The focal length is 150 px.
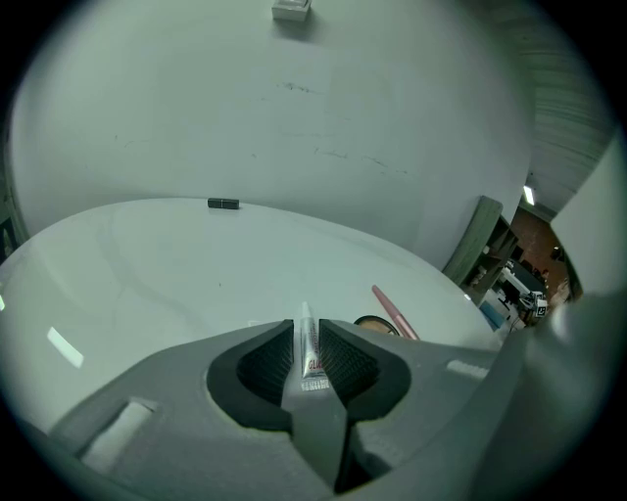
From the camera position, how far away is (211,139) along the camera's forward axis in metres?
0.284

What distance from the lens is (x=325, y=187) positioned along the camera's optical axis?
1.313ft

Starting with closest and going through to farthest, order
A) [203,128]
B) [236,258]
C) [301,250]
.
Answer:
[236,258] < [301,250] < [203,128]

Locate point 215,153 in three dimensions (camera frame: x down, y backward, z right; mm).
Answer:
(-251, -304, -250)

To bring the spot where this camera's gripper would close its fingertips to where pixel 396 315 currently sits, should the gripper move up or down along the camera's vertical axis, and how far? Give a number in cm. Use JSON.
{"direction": "down", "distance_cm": 1.9}

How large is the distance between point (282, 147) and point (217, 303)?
1.230 ft

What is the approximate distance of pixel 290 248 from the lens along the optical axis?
9.26 inches

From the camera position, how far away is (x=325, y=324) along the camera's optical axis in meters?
0.103

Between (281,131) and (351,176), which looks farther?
(351,176)

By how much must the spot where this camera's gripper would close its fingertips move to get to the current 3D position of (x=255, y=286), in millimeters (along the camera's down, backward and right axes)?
(-12, -46, -70)

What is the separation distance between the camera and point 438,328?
0.140 meters

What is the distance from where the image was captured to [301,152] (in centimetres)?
34.3

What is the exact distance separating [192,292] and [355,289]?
0.188m

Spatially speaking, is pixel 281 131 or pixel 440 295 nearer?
pixel 440 295

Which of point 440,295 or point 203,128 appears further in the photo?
point 203,128

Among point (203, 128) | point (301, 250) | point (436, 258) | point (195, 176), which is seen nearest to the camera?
point (301, 250)

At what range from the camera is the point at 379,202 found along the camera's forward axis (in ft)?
1.464

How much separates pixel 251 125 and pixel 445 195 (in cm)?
72.4

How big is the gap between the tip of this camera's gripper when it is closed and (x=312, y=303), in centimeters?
4.2

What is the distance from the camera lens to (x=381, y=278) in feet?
0.689

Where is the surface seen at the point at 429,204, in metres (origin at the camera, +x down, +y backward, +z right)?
(-0.175, -0.477, 0.464)

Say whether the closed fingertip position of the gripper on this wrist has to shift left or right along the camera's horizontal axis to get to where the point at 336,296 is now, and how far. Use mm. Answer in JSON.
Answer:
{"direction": "right", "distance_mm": 21}

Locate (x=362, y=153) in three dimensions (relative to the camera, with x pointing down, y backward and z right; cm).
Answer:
(-27.3, -36.2, 14.6)

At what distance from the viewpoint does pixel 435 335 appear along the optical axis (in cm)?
13.1

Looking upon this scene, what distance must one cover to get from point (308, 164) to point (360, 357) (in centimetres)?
41.2

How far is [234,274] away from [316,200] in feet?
1.063
